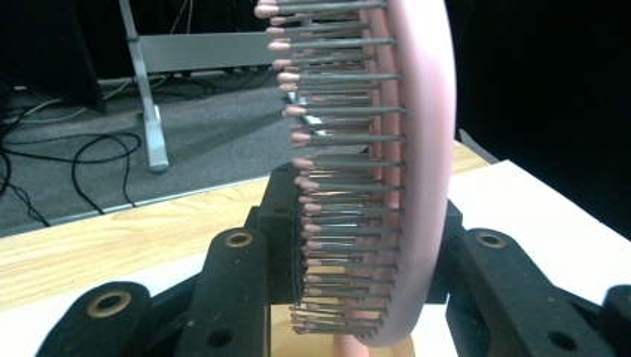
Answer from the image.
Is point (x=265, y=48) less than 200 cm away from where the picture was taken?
yes
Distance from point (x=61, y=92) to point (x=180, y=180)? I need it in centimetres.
68.8 cm
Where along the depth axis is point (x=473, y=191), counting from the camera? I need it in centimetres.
38.2 cm
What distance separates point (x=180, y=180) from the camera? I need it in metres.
1.244 m
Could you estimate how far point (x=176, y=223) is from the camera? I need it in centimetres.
32.2 cm
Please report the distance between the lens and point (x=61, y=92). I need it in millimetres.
1367 mm
